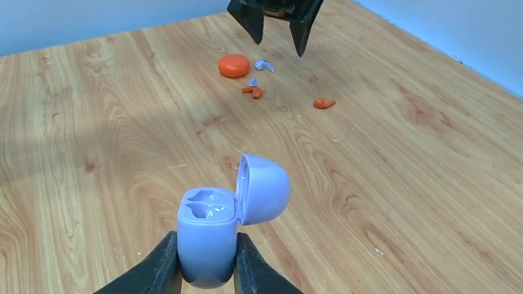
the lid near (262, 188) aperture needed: 1.8 cm
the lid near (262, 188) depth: 11.8 cm
